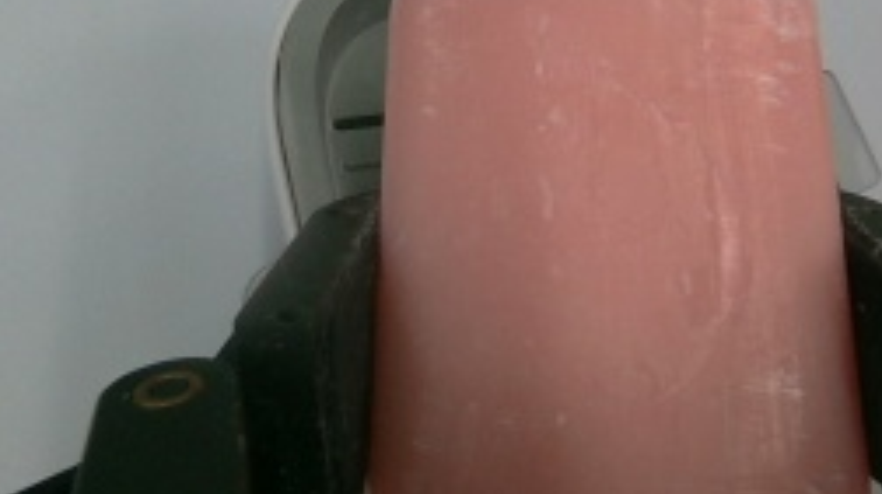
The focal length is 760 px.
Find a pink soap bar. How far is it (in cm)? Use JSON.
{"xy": [617, 471], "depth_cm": 7.7}
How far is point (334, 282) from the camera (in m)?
0.073
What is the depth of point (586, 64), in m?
0.086
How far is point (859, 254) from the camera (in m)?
0.082
